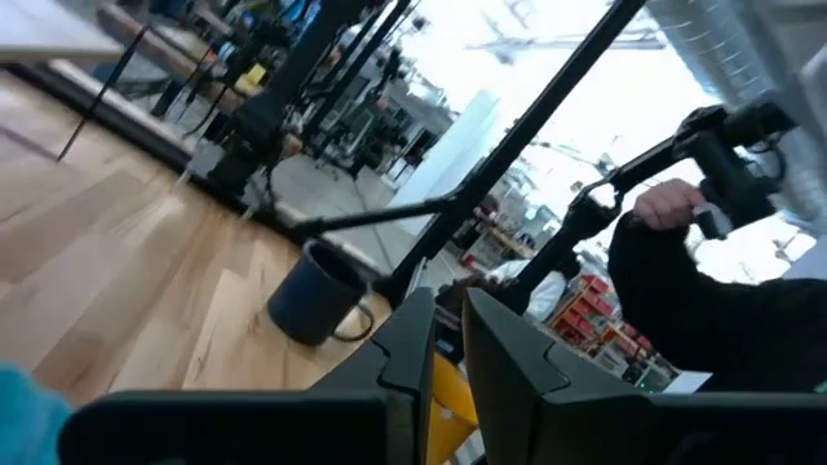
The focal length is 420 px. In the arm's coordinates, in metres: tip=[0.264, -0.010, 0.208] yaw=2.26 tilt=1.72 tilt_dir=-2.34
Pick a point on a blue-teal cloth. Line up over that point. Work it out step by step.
Blue-teal cloth: pixel (35, 411)
Where the gripper would land: below the image
Error right in the image: about -0.109 m
Error up in the image: about 0.094 m
Image right, in the arm's axes = (cos(yaw), sin(yaw)) = (cos(2.26), sin(2.26)) = (-0.636, 0.772)
Image up, in the arm's axes = (-sin(yaw), cos(yaw)) = (-0.772, -0.636)
Move = error right * image right + error up * image up = -0.109 * (-0.636, 0.772) + 0.094 * (-0.772, -0.636) = (-0.003, -0.144) m
Goal = tip + move = (0.264, -0.010) + (-0.003, -0.144) = (0.261, -0.154) m
Length of the move = sqrt((-0.003)^2 + (-0.144)^2) = 0.144 m
Lined up already (within 0.02 m)? 0.144 >= 0.02, so no
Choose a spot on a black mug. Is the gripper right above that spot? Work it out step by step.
Black mug: pixel (323, 288)
Where the gripper would land: below the image
Error right in the image: about -0.029 m
Error up in the image: about 0.356 m
Image right, in the arm's axes = (cos(yaw), sin(yaw)) = (cos(2.26), sin(2.26)) = (-0.636, 0.772)
Image up, in the arm's axes = (-sin(yaw), cos(yaw)) = (-0.772, -0.636)
Move = error right * image right + error up * image up = -0.029 * (-0.636, 0.772) + 0.356 * (-0.772, -0.636) = (-0.256, -0.249) m
Goal = tip + move = (0.264, -0.010) + (-0.256, -0.249) = (0.008, -0.259) m
Length of the move = sqrt((-0.256)^2 + (-0.249)^2) = 0.357 m
Lined up (within 0.02 m)? 0.357 >= 0.02, so no
